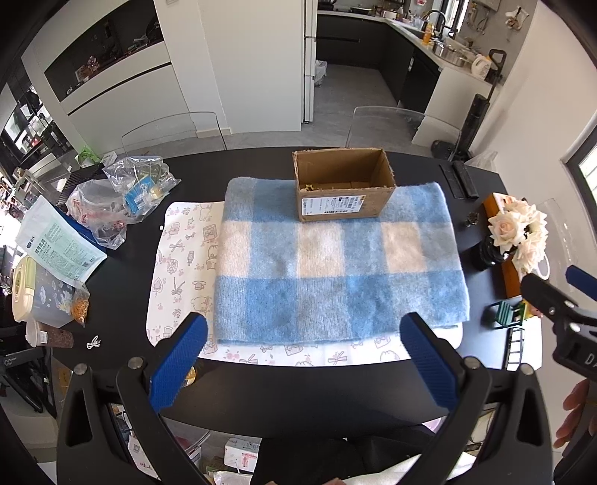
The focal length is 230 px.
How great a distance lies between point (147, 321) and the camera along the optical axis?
0.45 metres

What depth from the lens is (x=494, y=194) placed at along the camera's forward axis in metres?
0.54

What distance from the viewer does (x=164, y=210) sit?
574 mm

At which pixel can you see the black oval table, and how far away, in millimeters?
[299,388], 411 millimeters

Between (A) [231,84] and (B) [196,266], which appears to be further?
(A) [231,84]

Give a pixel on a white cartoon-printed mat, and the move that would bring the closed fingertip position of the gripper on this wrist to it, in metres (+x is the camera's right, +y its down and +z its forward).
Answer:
[183,253], offset (-0.305, -0.018, 0.393)

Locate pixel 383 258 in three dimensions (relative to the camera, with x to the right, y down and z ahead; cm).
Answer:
(17.9, 2.6, 49.6)

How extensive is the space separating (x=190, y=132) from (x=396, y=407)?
7.307ft

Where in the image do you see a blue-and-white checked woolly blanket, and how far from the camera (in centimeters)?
(335,268), 48.6 centimeters

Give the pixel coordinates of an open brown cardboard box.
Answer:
[343, 184]

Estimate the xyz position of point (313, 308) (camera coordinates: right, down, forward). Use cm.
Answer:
(1.9, 12.3, 44.9)

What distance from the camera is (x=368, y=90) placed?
2.03 meters

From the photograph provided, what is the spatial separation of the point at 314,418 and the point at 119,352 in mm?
519

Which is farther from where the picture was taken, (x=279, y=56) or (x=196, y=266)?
(x=279, y=56)

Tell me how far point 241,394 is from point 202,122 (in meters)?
1.94

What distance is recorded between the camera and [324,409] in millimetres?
393

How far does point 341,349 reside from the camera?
443mm

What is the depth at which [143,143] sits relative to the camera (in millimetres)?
1673

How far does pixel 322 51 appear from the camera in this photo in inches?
83.61

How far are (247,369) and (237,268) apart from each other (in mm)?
220

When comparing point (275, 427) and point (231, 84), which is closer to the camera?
point (275, 427)
